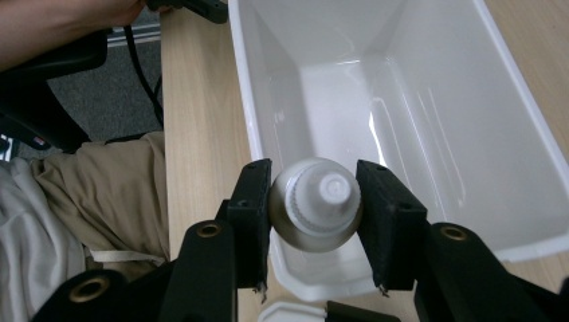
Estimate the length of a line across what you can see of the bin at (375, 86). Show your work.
Real size ≈ 17.8 cm
Edges: (247, 130), (548, 130)
Size in pixels = 548 - 247 = 301 px
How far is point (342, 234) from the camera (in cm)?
8.7
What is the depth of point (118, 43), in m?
1.169
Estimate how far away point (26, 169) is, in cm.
38.9
